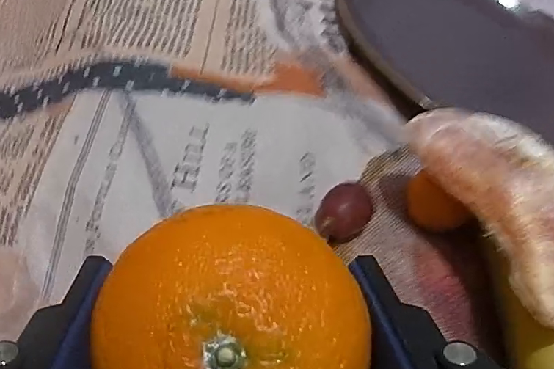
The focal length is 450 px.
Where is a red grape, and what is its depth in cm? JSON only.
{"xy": [343, 209], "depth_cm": 16.4}
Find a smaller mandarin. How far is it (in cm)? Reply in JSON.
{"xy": [434, 202], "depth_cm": 16.9}
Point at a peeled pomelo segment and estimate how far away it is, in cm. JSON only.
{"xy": [519, 220], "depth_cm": 13.7}
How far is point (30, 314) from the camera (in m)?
0.137
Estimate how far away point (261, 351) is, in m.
0.075
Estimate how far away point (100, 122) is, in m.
0.183
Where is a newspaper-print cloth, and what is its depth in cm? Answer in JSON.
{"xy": [100, 132], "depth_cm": 18.0}
